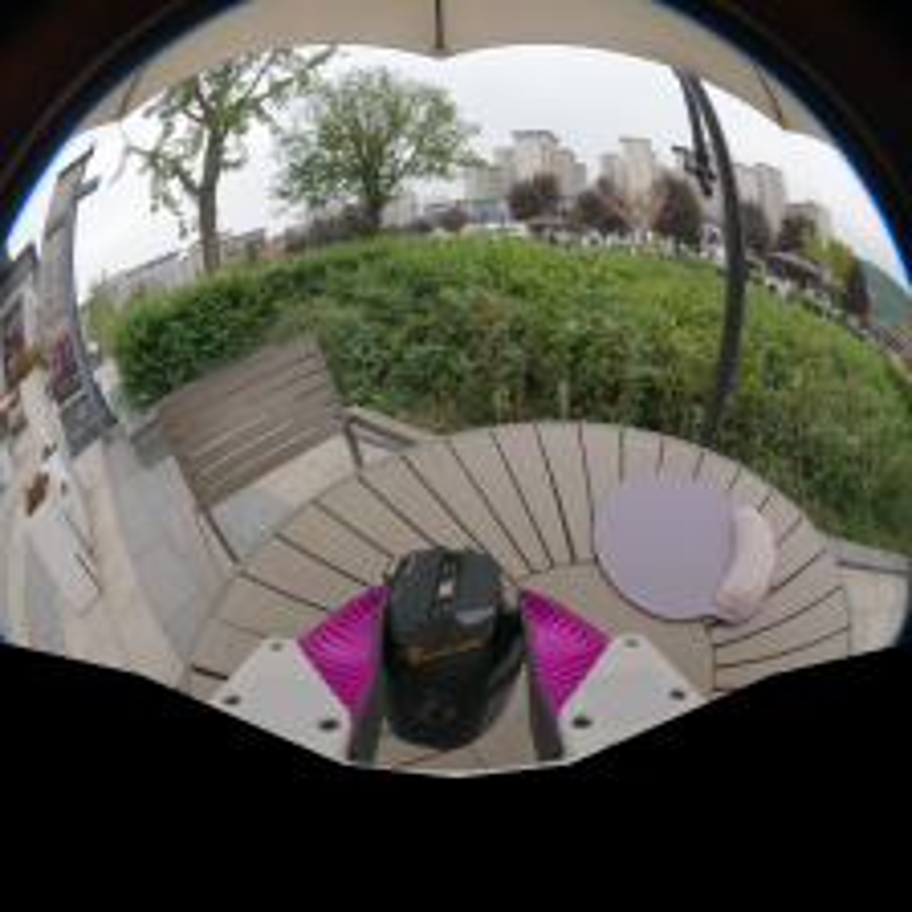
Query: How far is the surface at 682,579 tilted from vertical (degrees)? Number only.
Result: 89
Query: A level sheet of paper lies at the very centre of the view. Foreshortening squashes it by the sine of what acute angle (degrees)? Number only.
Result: 35
